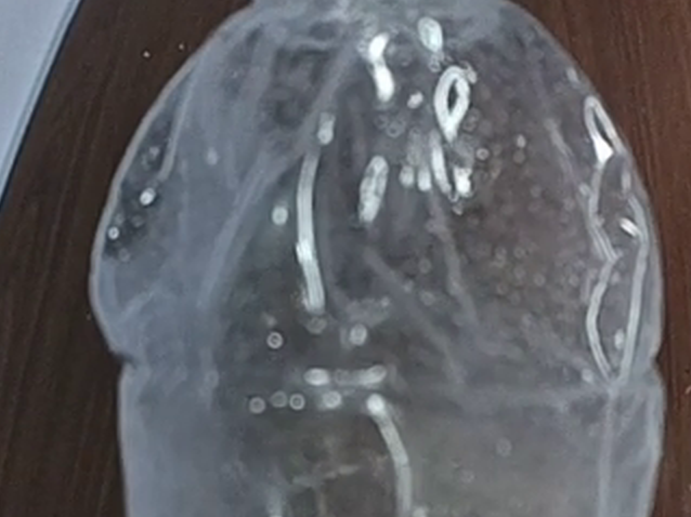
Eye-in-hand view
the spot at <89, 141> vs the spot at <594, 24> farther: the spot at <89, 141>
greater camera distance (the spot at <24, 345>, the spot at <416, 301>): the spot at <24, 345>
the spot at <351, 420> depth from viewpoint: 4.8 cm
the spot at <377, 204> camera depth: 5.2 cm
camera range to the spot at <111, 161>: 55.6 cm
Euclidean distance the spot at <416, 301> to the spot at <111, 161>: 54.7 cm
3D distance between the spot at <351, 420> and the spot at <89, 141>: 58.4 cm
